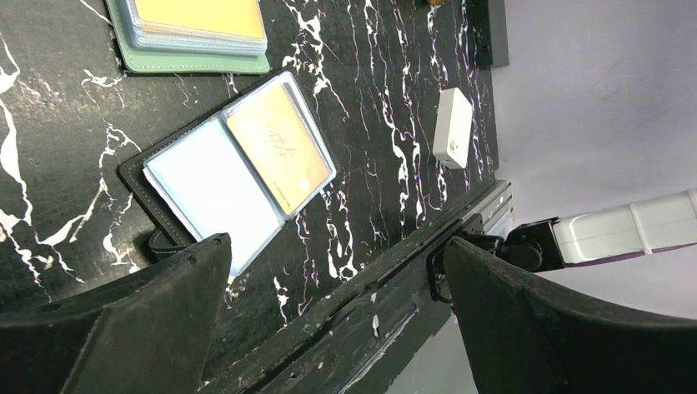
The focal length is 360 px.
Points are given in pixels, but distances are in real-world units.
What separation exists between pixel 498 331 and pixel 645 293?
0.78 metres

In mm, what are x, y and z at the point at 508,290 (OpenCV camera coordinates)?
(42, 24, 95)

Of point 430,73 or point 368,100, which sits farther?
point 430,73

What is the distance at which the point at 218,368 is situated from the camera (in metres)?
0.25

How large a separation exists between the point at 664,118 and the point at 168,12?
72.9 cm

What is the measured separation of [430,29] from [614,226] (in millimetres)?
339

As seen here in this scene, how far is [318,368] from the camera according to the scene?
0.33 m

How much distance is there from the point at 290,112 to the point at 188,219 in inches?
4.29

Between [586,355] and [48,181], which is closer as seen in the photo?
[586,355]

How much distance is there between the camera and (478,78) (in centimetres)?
64.5

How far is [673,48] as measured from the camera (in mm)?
560

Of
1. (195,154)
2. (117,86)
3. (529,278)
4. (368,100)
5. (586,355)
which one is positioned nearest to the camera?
(586,355)

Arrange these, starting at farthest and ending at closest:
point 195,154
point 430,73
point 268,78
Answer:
1. point 430,73
2. point 268,78
3. point 195,154

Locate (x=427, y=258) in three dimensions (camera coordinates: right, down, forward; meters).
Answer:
(0.109, 0.085, 0.499)

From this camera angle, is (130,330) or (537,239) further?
(537,239)

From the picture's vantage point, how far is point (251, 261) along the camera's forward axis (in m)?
0.27

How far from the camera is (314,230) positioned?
32.4 cm

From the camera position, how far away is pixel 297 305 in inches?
12.08

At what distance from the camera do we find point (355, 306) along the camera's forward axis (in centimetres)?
37.8

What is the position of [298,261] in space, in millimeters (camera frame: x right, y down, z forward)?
(-43, 56, 308)

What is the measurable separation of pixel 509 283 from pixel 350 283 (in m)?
0.28

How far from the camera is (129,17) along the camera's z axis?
188 mm

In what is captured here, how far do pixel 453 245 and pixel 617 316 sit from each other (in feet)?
0.24
